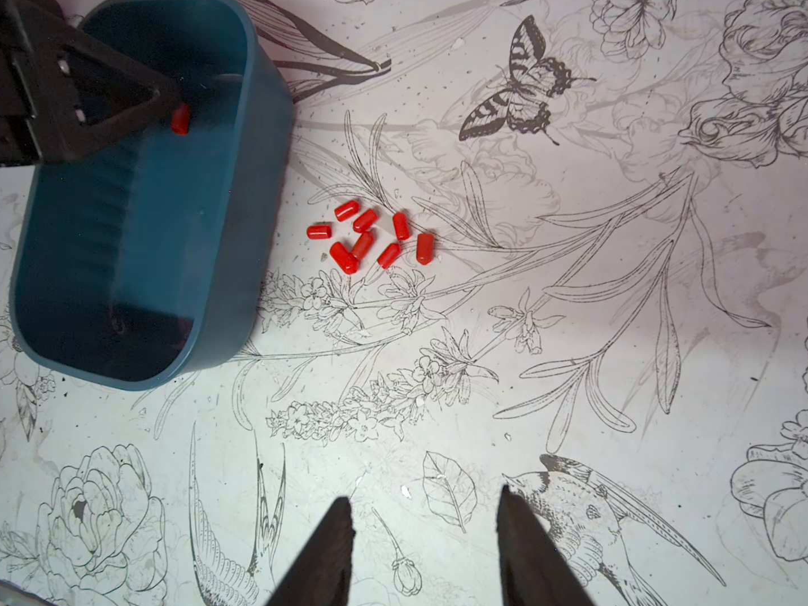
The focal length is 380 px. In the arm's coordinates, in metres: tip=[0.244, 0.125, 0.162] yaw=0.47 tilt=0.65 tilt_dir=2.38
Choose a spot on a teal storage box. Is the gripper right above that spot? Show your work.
Teal storage box: at (148, 227)
Spot straight below the gripper: (487, 422)
Gap right in the picture ≈ -0.283 m
Gap up in the picture ≈ 0.138 m
Picture right, in the arm's axes = (cos(yaw), sin(yaw)) = (cos(0.47), sin(0.47)) = (0.892, 0.453)
Picture up, in the arm's axes = (-sin(yaw), cos(yaw)) = (-0.453, 0.892)
Move = gap right × picture right + gap up × picture up = -0.283 × (0.892, 0.453) + 0.138 × (-0.453, 0.892) = (-0.315, -0.005) m
Target = tip + move = (0.244, 0.125) + (-0.315, -0.005) = (-0.071, 0.120) m
Length of the move = √((-0.315)² + (-0.005)²) = 0.315 m
Lined up (within 0.02 m)? 0.315 ≥ 0.02, so no
